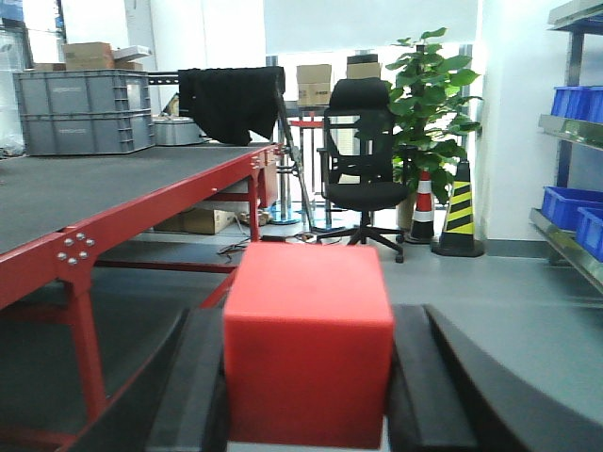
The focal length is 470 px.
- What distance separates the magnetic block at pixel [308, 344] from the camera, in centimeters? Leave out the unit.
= 9
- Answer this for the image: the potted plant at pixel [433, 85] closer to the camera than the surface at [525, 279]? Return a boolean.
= false
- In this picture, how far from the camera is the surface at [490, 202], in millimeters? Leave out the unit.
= 2995
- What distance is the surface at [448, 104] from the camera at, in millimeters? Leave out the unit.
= 3386
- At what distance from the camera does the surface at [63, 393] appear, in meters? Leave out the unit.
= 1.78
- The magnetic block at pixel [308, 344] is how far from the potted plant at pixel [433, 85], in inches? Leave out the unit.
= 138
